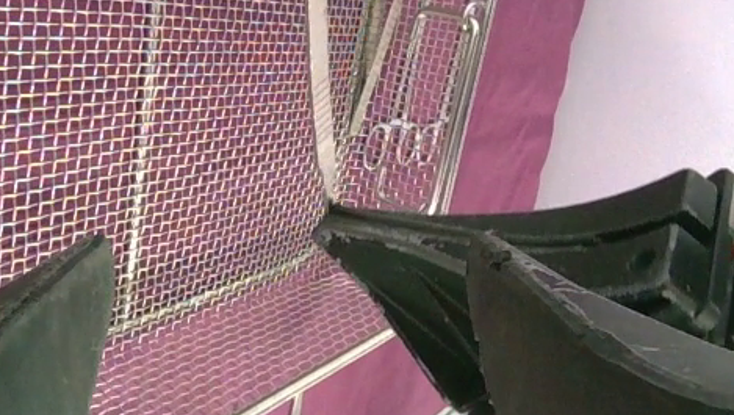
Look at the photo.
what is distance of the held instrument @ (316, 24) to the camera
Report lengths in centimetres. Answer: 33.7 cm
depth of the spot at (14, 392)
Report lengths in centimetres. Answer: 9.4 cm
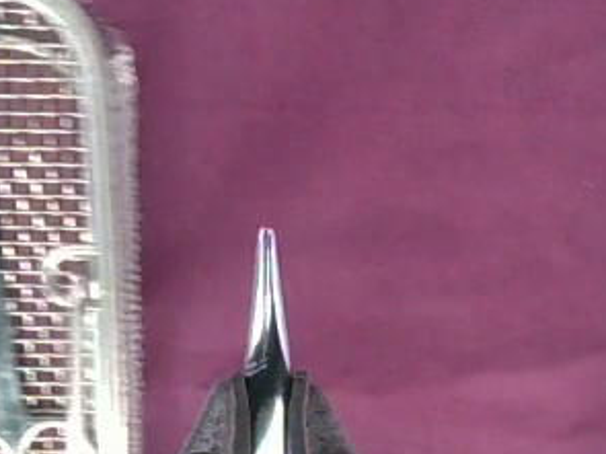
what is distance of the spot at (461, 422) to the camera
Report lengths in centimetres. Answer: 30.2 cm
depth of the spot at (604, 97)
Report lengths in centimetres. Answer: 28.0 cm
